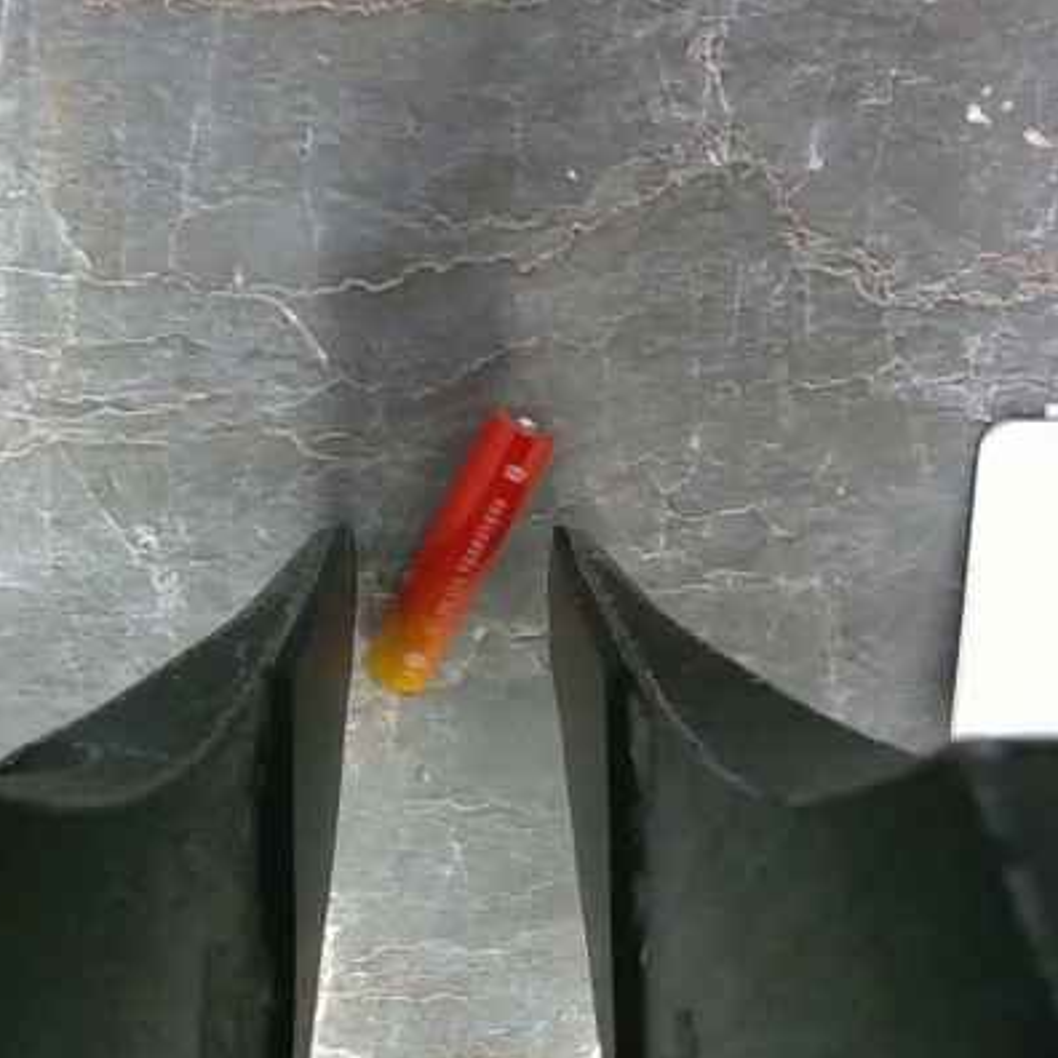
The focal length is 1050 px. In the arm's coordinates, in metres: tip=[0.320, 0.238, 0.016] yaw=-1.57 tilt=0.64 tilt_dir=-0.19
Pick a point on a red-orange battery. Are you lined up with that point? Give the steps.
Red-orange battery: at (511, 450)
Spot straight below the gripper: (444, 545)
Gap right in the picture ~ 0.009 m
Gap up in the picture ~ 0.014 m
Picture right, in the arm's axes = (cos(yaw), sin(yaw)) = (cos(-1.57), sin(-1.57)) = (0.001, -1.000)
Picture up, in the arm's axes = (-sin(yaw), cos(yaw)) = (1.000, 0.001)
Move = gap right * picture right + gap up * picture up = 0.009 * (0.001, -1.000) + 0.014 * (1.000, 0.001) = (0.014, -0.009) m
Goal = tip + move = (0.320, 0.238) + (0.014, -0.009) = (0.334, 0.229) m
Length of the move = sqrt(0.014**2 + (-0.009)**2) = 0.017 m
Lined up (within 0.02 m)? 0.017 < 0.02, so yes
